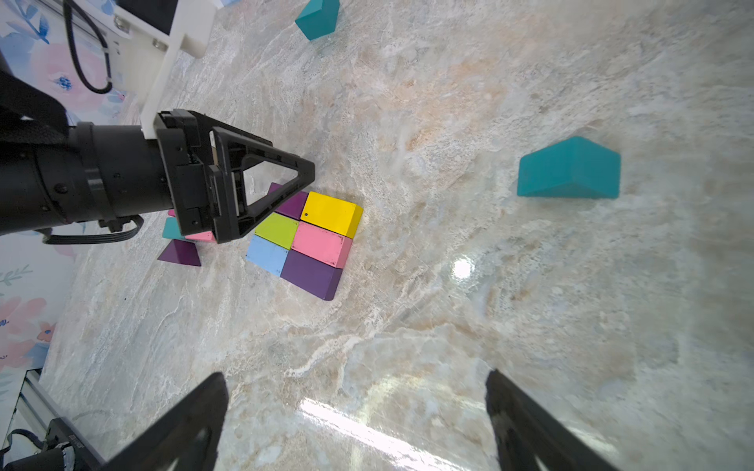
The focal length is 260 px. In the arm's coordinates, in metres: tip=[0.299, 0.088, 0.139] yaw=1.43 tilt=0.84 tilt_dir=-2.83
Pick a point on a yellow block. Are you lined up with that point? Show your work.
Yellow block: at (331, 213)
Going straight down, the gripper lands at: (434, 348)
Error right in the picture: about -0.090 m
Error up in the picture: about 0.114 m
Picture right, in the arm's axes = (cos(yaw), sin(yaw)) = (cos(1.43), sin(1.43)) = (0.140, 0.990)
Picture up, in the arm's axes = (-sin(yaw), cos(yaw)) = (-0.990, 0.140)
Move = error right * picture right + error up * picture up = -0.090 * (0.140, 0.990) + 0.114 * (-0.990, 0.140) = (-0.125, -0.073) m
Target = tip + move = (0.299, 0.088) + (-0.125, -0.073) = (0.174, 0.015) m
Distance to move = sqrt((-0.125)^2 + (-0.073)^2) = 0.145 m
Lined up (within 0.02 m)? 0.145 >= 0.02, so no
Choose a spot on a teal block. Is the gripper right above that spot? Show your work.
Teal block: at (574, 169)
Going straight down, the gripper lands at: (434, 348)
Error right in the picture: about 0.100 m
Error up in the picture: about 0.107 m
Picture right, in the arm's axes = (cos(yaw), sin(yaw)) = (cos(1.43), sin(1.43)) = (0.140, 0.990)
Picture up, in the arm's axes = (-sin(yaw), cos(yaw)) = (-0.990, 0.140)
Move = error right * picture right + error up * picture up = 0.100 * (0.140, 0.990) + 0.107 * (-0.990, 0.140) = (-0.092, 0.114) m
Target = tip + move = (0.299, 0.088) + (-0.092, 0.114) = (0.207, 0.202) m
Distance to move = sqrt((-0.092)^2 + 0.114^2) = 0.146 m
Lined up (within 0.02 m)? 0.146 >= 0.02, so no
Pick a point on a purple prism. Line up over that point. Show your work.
Purple prism: at (312, 275)
Going straight down, the gripper lands at: (434, 348)
Error right in the picture: about -0.109 m
Error up in the picture: about 0.057 m
Picture right, in the arm's axes = (cos(yaw), sin(yaw)) = (cos(1.43), sin(1.43)) = (0.140, 0.990)
Picture up, in the arm's axes = (-sin(yaw), cos(yaw)) = (-0.990, 0.140)
Move = error right * picture right + error up * picture up = -0.109 * (0.140, 0.990) + 0.057 * (-0.990, 0.140) = (-0.072, -0.100) m
Target = tip + move = (0.299, 0.088) + (-0.072, -0.100) = (0.227, -0.012) m
Distance to move = sqrt((-0.072)^2 + (-0.100)^2) = 0.123 m
Lined up before moving (within 0.02 m)? 0.123 >= 0.02, so no
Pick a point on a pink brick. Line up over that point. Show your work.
Pink brick: at (326, 246)
Going straight down, the gripper lands at: (434, 348)
Error right in the picture: about -0.095 m
Error up in the picture: about 0.084 m
Picture right, in the arm's axes = (cos(yaw), sin(yaw)) = (cos(1.43), sin(1.43)) = (0.140, 0.990)
Picture up, in the arm's axes = (-sin(yaw), cos(yaw)) = (-0.990, 0.140)
Move = error right * picture right + error up * picture up = -0.095 * (0.140, 0.990) + 0.084 * (-0.990, 0.140) = (-0.096, -0.082) m
Target = tip + move = (0.299, 0.088) + (-0.096, -0.082) = (0.203, 0.006) m
Distance to move = sqrt((-0.096)^2 + (-0.082)^2) = 0.126 m
Lined up before moving (within 0.02 m)? 0.126 >= 0.02, so no
